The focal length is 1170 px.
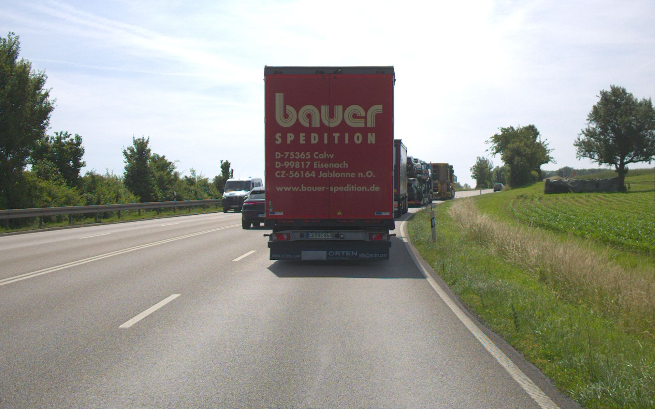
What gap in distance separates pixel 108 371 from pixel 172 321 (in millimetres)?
3711

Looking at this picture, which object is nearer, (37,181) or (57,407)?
(57,407)

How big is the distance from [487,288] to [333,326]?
458 cm

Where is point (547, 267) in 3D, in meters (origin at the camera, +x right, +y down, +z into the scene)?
(4.41, 1.32, 23.22)

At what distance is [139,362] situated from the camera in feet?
33.4

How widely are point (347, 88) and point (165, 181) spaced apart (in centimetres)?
5396

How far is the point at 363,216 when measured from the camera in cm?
2248

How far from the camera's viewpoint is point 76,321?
13415 mm

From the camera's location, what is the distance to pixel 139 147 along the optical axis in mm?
75884

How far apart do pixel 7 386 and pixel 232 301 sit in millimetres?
6904

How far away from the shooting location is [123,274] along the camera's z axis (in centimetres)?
2041

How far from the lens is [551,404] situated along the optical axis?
8317 millimetres

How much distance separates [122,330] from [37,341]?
1.08 m

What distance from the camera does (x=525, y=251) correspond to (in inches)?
1001

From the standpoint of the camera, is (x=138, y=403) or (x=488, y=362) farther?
(x=488, y=362)

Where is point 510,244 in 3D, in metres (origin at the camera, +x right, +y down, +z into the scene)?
(4.28, 1.01, 26.98)

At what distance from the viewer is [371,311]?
14537 millimetres

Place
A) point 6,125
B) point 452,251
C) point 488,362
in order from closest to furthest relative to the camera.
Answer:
point 488,362
point 452,251
point 6,125

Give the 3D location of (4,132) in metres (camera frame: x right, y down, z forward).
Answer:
(-13.12, -2.79, 47.87)

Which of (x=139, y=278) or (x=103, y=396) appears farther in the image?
(x=139, y=278)

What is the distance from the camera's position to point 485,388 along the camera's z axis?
9126 millimetres

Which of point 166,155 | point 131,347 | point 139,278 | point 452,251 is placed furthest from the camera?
point 166,155

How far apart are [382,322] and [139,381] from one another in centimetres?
472
